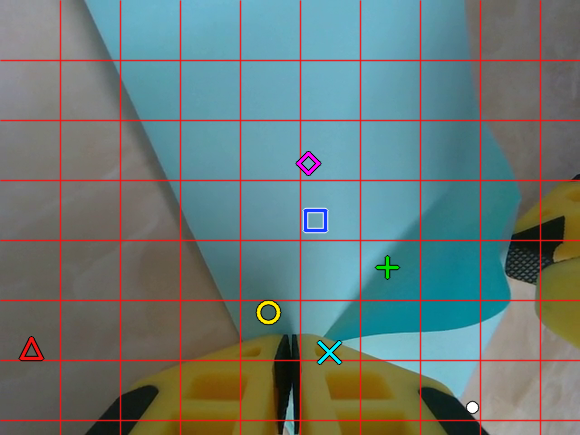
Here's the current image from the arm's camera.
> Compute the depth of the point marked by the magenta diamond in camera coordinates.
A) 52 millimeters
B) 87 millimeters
B)
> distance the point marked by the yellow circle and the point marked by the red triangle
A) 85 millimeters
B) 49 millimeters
B)
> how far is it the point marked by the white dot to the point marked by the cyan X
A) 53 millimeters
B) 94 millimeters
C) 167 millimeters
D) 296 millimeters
B)
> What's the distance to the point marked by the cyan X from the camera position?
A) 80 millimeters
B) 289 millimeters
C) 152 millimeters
A)
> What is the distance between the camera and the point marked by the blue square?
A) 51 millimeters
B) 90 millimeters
B)
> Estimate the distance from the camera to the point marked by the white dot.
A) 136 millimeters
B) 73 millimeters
A)
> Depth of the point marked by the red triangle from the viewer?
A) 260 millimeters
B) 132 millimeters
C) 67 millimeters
C)
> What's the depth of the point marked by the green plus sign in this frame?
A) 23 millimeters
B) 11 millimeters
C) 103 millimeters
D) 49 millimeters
C)
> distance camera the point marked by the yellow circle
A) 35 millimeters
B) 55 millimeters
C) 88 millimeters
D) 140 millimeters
C)
